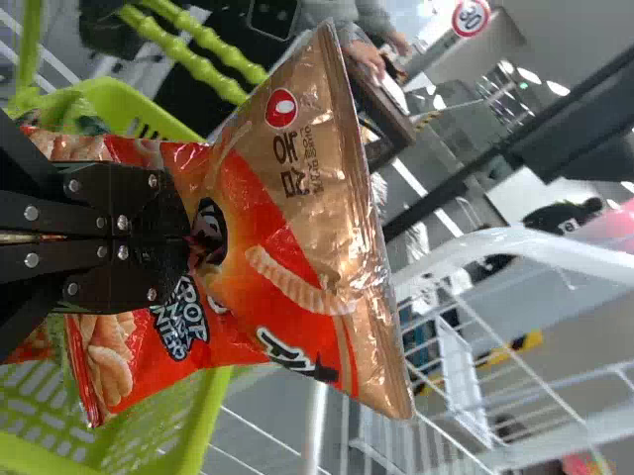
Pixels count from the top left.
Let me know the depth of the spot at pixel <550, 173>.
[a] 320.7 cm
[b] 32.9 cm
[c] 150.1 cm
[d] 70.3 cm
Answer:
[c] 150.1 cm
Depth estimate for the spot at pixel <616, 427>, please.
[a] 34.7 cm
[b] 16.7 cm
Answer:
[a] 34.7 cm
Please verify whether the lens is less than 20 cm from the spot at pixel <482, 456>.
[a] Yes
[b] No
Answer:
[b] No
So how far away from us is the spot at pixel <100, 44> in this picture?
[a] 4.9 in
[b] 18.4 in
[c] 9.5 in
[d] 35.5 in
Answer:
[c] 9.5 in
